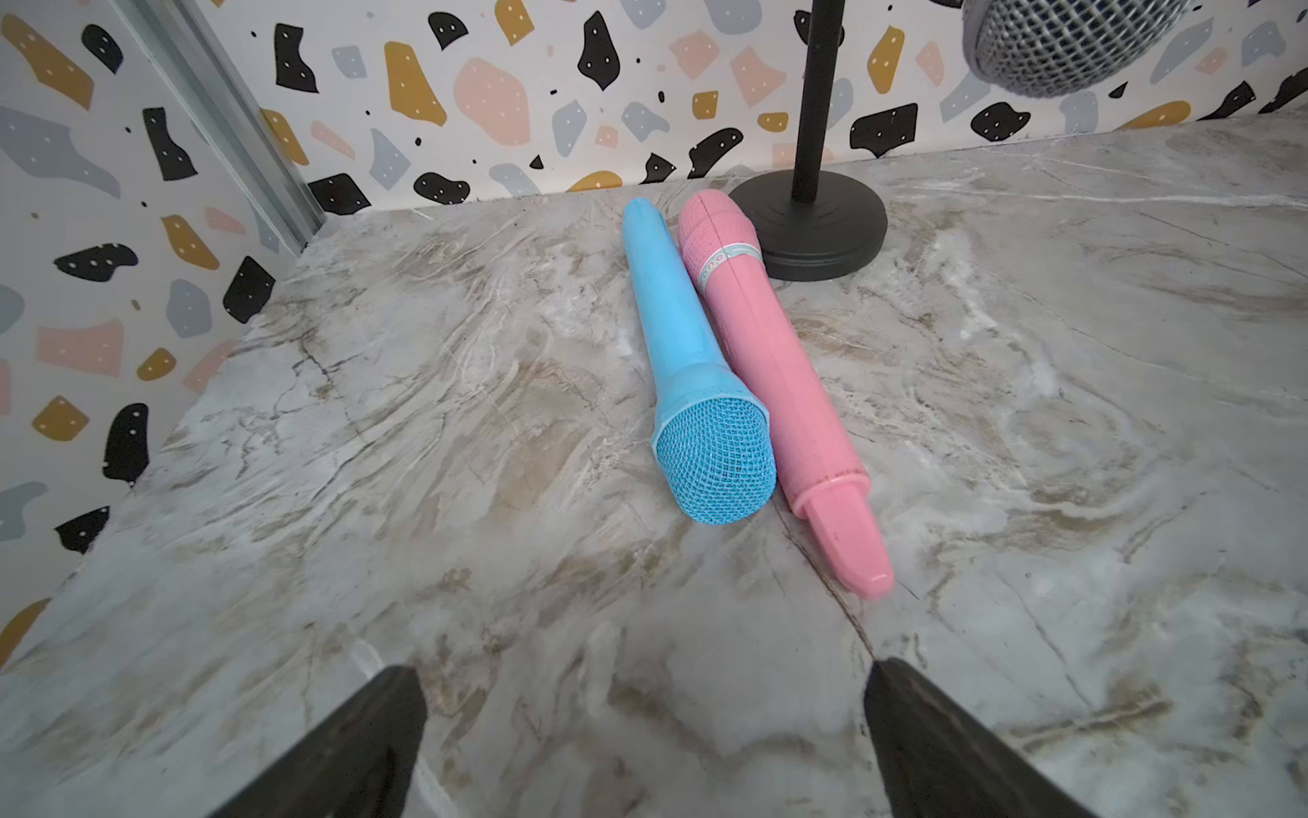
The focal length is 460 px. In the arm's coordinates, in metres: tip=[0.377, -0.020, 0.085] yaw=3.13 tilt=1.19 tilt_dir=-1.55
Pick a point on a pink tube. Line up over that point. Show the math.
Pink tube: at (824, 478)
Spot straight below the gripper: (663, 748)
Gap right in the image: about 0.064 m
Gap up in the image: about 0.075 m
Image right, in the arm's axes = (cos(yaw), sin(yaw)) = (cos(3.13), sin(3.13)) = (-1.000, 0.012)
Image up, in the arm's axes = (-sin(yaw), cos(yaw)) = (-0.012, -1.000)
Move = gap right * image right + gap up * image up = 0.064 * (-1.000, 0.012) + 0.075 * (-0.012, -1.000) = (-0.065, -0.074) m
Goal = tip + move = (0.377, -0.020) + (-0.065, -0.074) = (0.312, -0.094) m
Length of the move = sqrt((-0.065)^2 + (-0.074)^2) = 0.098 m
Already lined up (within 0.02 m)? 0.098 >= 0.02, so no
